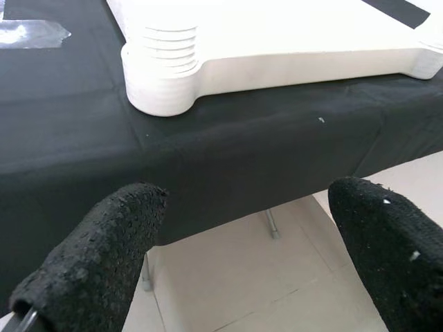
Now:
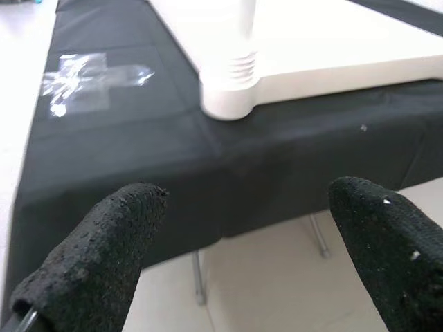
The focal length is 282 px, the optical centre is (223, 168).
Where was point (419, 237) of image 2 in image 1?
on the gripper
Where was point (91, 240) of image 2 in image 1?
on the gripper
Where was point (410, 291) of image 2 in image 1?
on the gripper
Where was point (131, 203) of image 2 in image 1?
on the gripper
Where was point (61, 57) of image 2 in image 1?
out of view
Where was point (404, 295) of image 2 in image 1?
on the gripper
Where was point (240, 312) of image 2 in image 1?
[186, 296]
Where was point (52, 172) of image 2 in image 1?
out of view
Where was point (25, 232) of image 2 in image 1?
out of view
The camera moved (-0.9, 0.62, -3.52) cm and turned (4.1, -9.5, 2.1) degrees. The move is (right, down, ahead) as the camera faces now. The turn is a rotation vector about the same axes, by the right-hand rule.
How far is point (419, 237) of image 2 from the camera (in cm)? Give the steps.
Same point in image 1: it moves with the camera, so can't triangulate
Depth ≈ 6.3 cm
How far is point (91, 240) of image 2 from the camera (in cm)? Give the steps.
Same point in image 1: it moves with the camera, so can't triangulate
Depth ≈ 6.3 cm
